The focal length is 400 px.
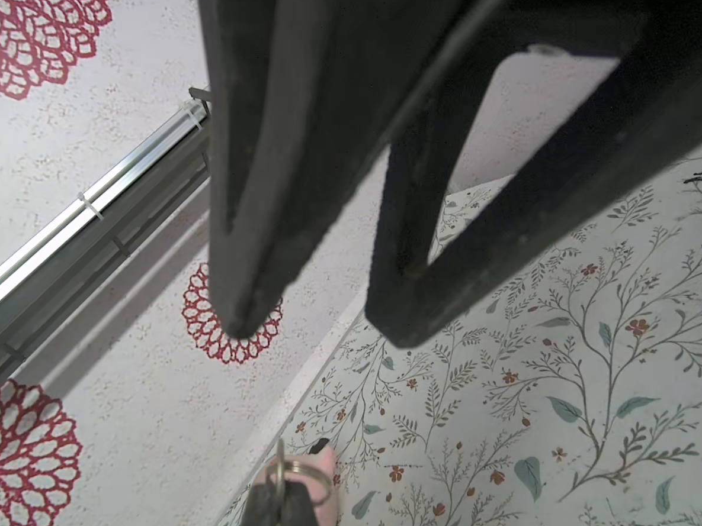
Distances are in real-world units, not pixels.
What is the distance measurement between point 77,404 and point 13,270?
0.602ft

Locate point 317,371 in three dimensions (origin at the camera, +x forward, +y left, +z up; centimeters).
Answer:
(65.6, 6.2, -17.1)

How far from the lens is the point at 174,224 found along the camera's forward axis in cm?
57.0

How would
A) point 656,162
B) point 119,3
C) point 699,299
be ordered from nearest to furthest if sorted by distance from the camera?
point 656,162, point 699,299, point 119,3

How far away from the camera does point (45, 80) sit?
48.7cm

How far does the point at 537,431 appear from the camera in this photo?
36.2 centimetres

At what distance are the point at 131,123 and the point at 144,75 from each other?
7.6cm

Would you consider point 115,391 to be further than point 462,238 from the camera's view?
Yes

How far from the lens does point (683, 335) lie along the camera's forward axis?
1.166 feet

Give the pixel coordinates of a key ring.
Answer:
(297, 468)

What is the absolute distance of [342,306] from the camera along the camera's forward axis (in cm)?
74.2

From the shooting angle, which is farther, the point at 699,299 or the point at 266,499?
the point at 699,299

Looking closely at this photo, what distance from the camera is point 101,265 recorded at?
41.9 cm

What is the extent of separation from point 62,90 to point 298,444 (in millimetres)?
569

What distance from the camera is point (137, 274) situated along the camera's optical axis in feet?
1.749

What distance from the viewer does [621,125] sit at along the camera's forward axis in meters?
0.058

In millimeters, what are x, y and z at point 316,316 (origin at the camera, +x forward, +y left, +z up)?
(708, 69, -90)

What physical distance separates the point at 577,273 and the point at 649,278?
0.212 ft
